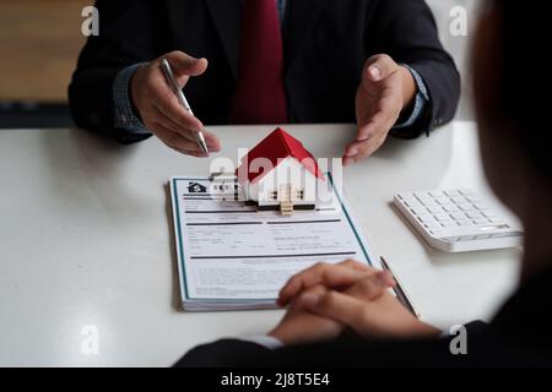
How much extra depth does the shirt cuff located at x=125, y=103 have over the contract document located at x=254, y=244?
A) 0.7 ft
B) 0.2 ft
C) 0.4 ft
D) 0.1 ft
A

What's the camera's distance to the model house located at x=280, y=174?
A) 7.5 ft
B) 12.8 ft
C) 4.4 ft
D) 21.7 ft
C

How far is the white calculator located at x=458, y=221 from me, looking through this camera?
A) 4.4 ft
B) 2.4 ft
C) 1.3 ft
A

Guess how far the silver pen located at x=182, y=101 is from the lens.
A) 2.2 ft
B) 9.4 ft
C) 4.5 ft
C

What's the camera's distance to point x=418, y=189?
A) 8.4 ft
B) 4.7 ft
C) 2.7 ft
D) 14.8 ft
B

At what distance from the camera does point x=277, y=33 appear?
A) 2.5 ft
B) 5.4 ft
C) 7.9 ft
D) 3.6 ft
B

